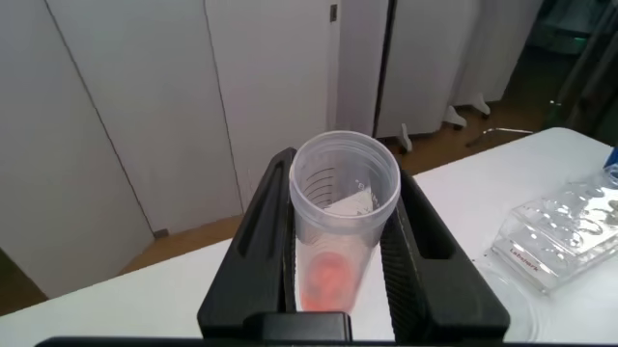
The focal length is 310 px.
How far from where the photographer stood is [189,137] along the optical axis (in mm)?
1166

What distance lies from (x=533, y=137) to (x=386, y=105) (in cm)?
112.4

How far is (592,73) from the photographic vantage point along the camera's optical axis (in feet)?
4.113

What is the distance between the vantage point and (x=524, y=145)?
2.066ft

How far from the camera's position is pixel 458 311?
0.065m

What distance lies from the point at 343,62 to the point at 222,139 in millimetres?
544

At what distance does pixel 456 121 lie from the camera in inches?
77.95

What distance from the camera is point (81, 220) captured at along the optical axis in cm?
105.5

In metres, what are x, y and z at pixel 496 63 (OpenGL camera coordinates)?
(1.279, 0.726, -2.052)

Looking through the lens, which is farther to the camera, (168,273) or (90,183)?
(90,183)

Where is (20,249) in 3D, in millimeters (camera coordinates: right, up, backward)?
(-831, -226, -909)

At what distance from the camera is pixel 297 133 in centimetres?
111.1

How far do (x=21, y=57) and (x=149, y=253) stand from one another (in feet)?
2.737

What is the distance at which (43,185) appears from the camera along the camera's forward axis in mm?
924

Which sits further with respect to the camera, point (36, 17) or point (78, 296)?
point (36, 17)

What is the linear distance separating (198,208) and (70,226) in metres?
0.461

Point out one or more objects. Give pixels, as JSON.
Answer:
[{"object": "tube", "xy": [343, 208]}]

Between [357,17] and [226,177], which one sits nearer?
[357,17]
